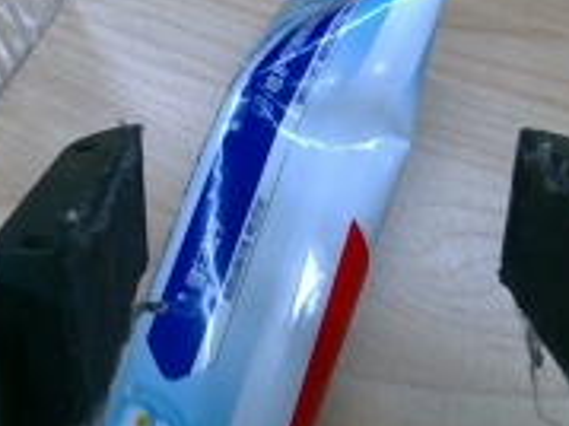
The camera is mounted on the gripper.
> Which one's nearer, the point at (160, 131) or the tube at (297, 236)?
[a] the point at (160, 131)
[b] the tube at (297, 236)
[b]
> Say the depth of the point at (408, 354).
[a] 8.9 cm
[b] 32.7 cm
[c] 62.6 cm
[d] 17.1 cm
[d]
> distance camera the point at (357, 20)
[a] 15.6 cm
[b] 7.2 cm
[a]
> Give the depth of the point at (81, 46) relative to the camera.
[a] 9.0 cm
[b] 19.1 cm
[b]
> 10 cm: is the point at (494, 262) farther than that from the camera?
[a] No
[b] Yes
[b]
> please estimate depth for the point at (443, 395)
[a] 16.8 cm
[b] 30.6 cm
[a]
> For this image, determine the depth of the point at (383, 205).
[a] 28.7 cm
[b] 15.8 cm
[b]
